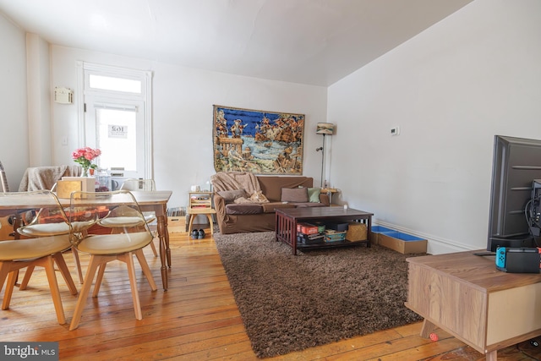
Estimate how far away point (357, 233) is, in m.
2.79
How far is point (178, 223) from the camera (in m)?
3.36
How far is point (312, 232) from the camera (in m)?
2.66
